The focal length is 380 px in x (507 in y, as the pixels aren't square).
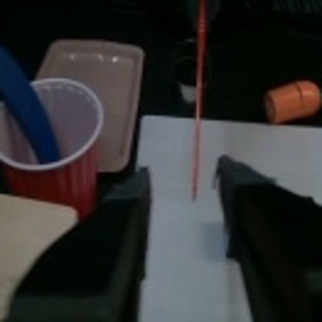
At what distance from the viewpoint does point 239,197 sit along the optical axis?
11.5 cm

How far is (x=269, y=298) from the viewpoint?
0.367 ft

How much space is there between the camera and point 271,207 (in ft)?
0.330

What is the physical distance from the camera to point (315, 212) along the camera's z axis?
9.5 cm

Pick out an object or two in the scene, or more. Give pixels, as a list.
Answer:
- blue knife (16, 92)

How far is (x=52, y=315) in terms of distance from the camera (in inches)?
2.87

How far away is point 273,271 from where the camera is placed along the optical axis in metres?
0.094

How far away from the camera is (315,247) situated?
0.081 meters

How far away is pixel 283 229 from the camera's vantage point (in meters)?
0.090
